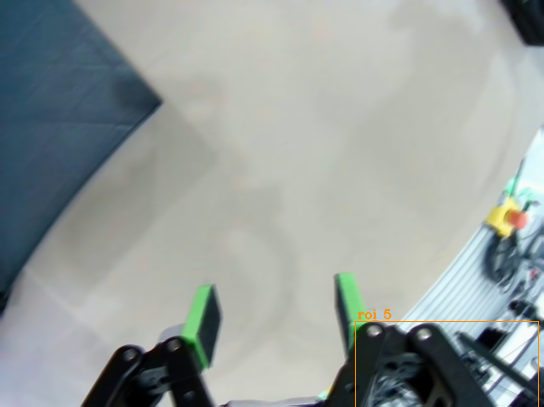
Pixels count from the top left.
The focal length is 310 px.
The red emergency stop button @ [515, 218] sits 495 millimetres from the camera.
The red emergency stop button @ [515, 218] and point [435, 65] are 409 millimetres apart.
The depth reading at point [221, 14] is 235 millimetres.
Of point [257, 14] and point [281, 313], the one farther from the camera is point [281, 313].
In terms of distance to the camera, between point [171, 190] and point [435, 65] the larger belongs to point [435, 65].
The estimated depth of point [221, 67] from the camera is 249 millimetres.
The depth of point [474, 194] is 371 millimetres.
